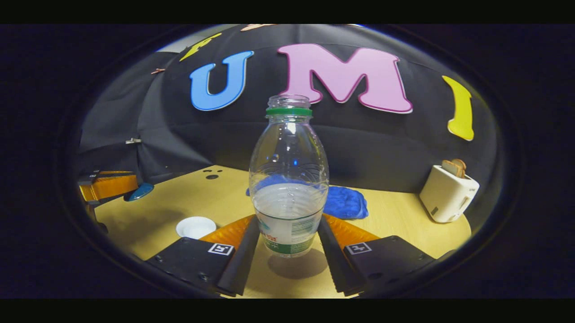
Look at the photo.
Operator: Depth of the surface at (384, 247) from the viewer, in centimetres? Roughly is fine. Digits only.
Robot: 6
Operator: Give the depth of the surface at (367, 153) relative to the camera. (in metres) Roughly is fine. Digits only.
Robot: 0.40
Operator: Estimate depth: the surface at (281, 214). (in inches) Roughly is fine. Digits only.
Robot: 4
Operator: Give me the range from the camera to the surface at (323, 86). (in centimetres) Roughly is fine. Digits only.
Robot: 32
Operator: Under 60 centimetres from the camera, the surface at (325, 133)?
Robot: Yes
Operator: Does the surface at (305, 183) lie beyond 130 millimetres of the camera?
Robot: No
